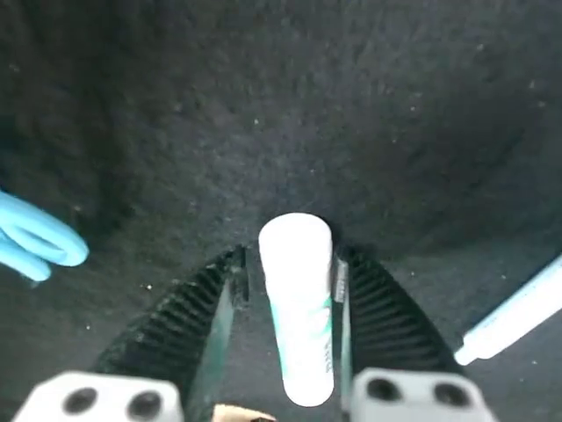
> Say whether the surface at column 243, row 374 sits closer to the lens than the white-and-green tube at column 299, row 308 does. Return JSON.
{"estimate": false}
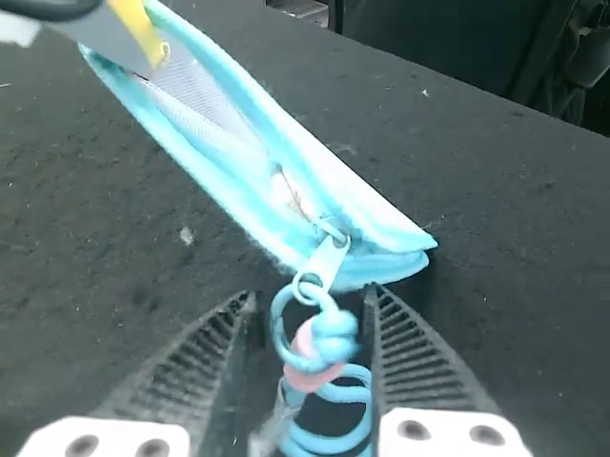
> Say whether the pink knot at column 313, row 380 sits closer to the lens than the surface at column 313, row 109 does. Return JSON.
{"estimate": true}
